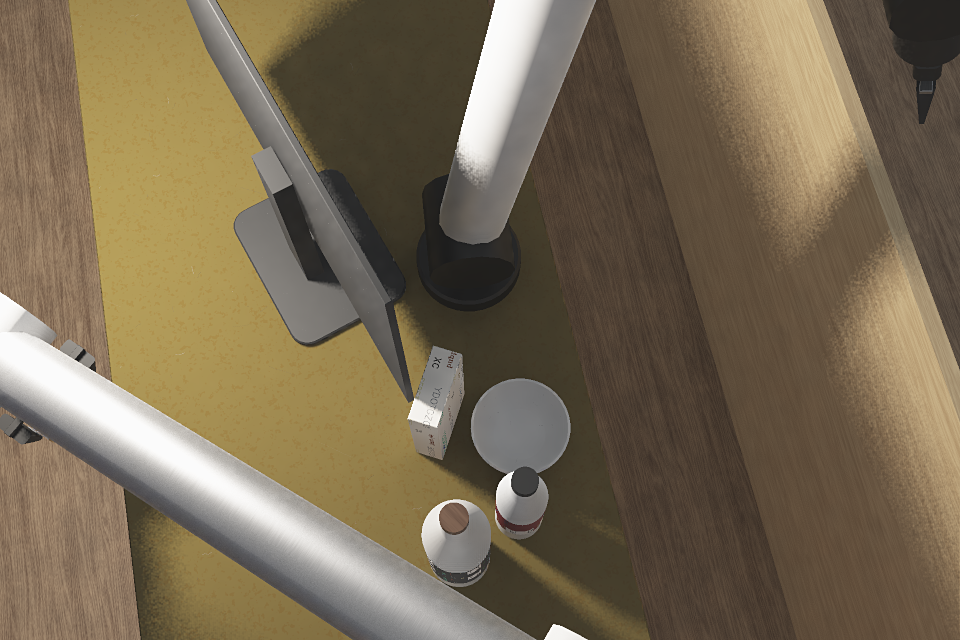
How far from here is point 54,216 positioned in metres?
2.24

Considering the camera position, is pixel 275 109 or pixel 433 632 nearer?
pixel 433 632

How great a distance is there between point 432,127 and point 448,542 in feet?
2.17

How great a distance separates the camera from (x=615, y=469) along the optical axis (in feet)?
6.81

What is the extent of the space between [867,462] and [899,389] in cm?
18.0

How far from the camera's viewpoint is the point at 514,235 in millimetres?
1513

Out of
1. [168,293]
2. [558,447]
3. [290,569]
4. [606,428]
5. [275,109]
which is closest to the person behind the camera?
[290,569]

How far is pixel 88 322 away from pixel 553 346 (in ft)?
3.56

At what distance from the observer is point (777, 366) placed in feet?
5.84

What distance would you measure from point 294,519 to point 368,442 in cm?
59.3

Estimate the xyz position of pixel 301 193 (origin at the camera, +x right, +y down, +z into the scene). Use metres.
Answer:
(-0.196, -0.139, 1.238)

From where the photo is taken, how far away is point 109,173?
1581 millimetres

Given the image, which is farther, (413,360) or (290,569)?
(413,360)

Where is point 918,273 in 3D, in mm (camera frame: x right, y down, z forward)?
(493, -52, 1269)

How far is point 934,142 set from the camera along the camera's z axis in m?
2.29

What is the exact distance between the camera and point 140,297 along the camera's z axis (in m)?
1.52

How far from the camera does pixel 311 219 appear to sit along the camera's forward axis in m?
1.29
